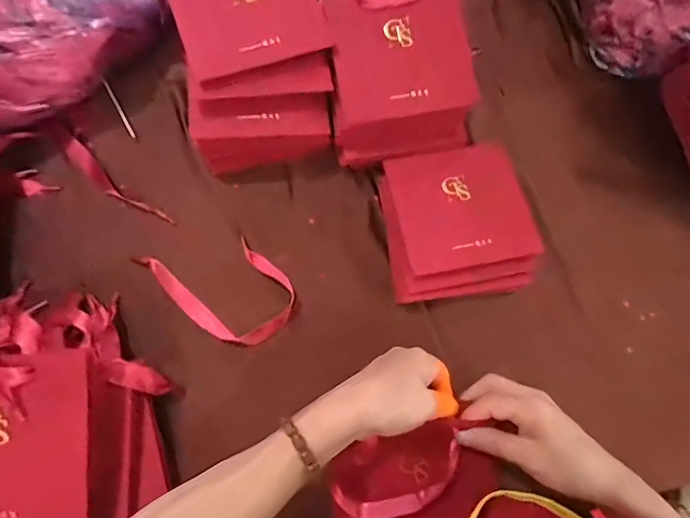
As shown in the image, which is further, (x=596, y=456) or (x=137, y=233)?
(x=137, y=233)

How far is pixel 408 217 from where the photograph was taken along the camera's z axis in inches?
17.23

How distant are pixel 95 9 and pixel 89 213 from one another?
21.4cm

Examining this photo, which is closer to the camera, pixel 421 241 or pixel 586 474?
pixel 586 474

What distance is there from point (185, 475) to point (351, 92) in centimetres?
40.4

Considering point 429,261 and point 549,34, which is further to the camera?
point 549,34

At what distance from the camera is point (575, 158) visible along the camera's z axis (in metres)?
0.52

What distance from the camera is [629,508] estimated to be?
295mm

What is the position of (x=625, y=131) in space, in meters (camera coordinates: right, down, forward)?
(0.356, -0.161, 0.509)

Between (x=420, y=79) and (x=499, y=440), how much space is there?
1.129ft

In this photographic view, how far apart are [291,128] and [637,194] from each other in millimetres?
420

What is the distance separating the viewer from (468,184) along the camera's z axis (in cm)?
44.9

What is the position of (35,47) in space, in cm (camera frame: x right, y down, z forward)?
(-30.1, -20.8, 42.9)

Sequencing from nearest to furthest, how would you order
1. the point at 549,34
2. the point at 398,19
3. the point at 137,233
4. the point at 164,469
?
1. the point at 164,469
2. the point at 398,19
3. the point at 137,233
4. the point at 549,34

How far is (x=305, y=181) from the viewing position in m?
0.48

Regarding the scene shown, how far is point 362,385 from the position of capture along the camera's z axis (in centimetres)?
29.2

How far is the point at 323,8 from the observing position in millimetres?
428

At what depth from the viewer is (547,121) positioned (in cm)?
53.0

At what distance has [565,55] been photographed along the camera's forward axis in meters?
0.54

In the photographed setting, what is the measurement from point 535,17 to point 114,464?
2.294ft

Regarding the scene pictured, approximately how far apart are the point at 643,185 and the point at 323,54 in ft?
1.35

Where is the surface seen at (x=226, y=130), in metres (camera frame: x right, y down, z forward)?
(-0.117, -0.129, 0.430)

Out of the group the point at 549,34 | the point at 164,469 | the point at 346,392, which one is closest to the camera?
the point at 346,392
